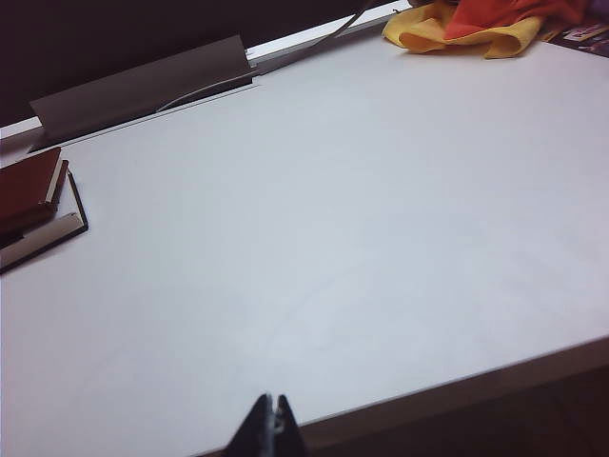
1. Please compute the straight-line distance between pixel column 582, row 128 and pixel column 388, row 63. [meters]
approx 0.294 m
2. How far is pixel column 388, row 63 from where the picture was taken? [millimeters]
Maybe 585 mm.
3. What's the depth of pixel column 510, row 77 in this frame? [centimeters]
I'd estimate 46.0 cm.
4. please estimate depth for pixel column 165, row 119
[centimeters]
The depth is 63.5 cm.
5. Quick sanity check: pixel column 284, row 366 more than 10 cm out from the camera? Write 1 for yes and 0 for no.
1
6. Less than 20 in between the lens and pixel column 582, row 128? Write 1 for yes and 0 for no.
1
